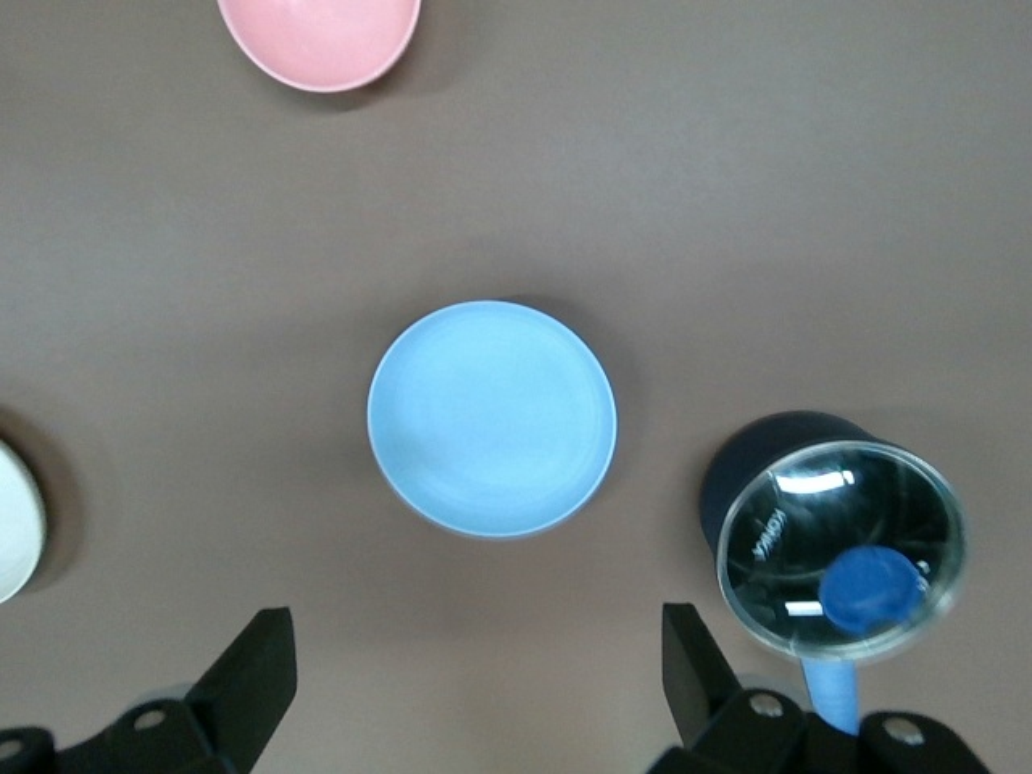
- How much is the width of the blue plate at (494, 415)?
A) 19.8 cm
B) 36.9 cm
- A
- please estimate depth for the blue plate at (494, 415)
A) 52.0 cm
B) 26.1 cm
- A
